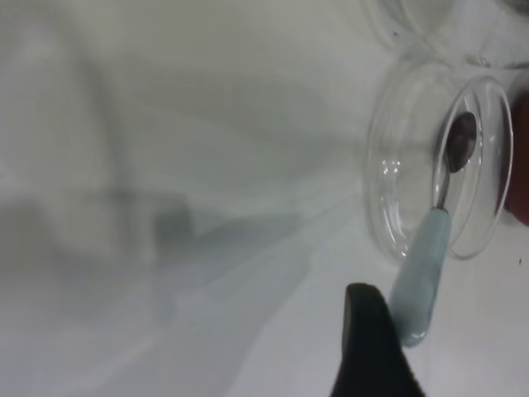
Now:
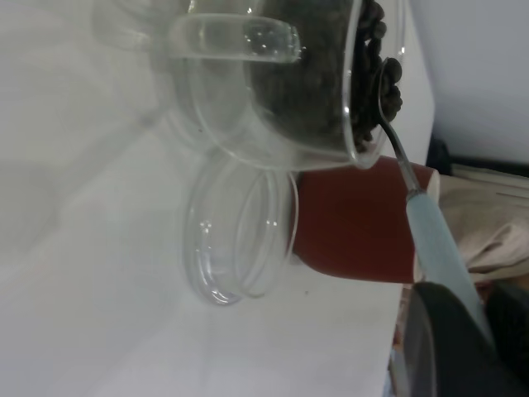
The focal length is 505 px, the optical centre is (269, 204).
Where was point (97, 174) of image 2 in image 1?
[274, 72]
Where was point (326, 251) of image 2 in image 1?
out of view
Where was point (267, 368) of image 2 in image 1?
[474, 347]
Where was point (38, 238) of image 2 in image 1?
[210, 146]
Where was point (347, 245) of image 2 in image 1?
out of view
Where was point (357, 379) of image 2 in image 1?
out of view
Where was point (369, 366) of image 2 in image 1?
out of view
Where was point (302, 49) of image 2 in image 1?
out of view
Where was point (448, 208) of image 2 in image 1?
out of view
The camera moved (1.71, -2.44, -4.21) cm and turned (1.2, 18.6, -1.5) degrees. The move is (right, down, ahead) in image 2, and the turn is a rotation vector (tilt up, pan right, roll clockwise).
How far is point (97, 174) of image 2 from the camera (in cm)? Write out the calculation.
Match in image 1: (274, 72)
Lens distortion: small
Corrected for the turn = (274, 72) rotated by (-1.2, -18.6, 1.5) degrees = (109, 75)
Shift in y = 75 - 174 = -99 px
Pixels from centre = 75 - 204 = -129 px
Depth = (focal length × move down - pixels from centre × move ahead) / shift = (505 × (-2.44) - (-129) × (-4.21)) / (-99) = (-1232.2 - 543.09) / (-99) = -1775.29 / (-99) = 17.9 cm
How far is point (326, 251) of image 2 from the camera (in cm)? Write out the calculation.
Match in image 1: out of view, so can't triangulate
Depth by eye ≈ 33.4 cm
